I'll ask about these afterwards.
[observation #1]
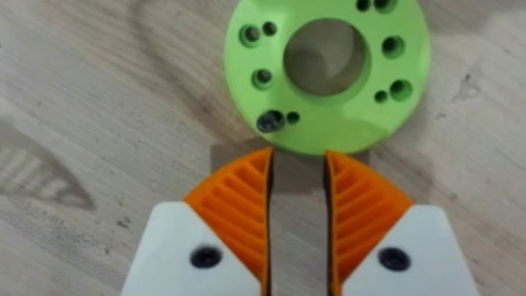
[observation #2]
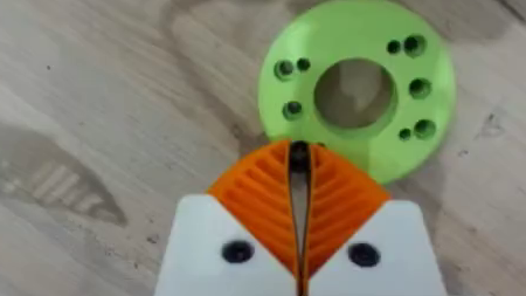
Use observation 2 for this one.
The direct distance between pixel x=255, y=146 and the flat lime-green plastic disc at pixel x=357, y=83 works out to 6.1 centimetres.
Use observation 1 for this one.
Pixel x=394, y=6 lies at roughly 17.1 centimetres from the camera.
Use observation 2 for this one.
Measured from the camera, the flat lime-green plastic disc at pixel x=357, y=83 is 20.7 centimetres away.
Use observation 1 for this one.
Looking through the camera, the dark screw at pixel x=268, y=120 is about 19.2 centimetres away.
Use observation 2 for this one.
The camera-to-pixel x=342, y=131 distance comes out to 20.8 centimetres.
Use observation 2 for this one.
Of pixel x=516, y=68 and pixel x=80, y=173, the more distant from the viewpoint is pixel x=80, y=173.
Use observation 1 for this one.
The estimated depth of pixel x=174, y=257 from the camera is 14.1 centimetres.
